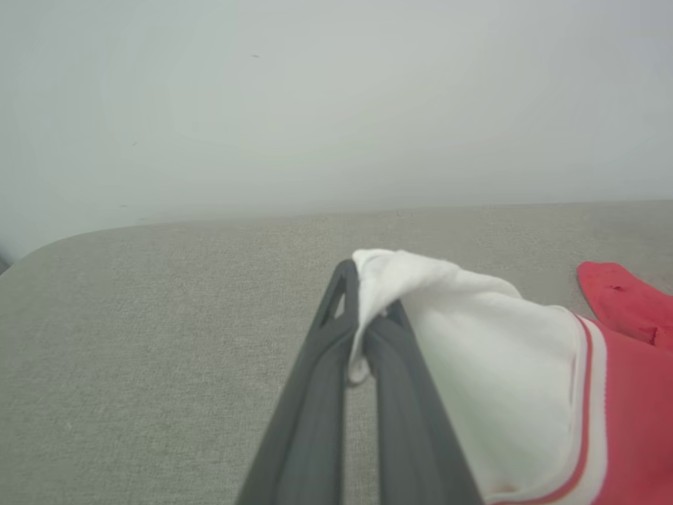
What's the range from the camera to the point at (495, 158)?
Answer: 59.5cm
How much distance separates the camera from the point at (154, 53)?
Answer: 50.5cm
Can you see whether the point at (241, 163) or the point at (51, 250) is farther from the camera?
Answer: The point at (241, 163)
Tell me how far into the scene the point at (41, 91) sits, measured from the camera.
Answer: 53.7cm
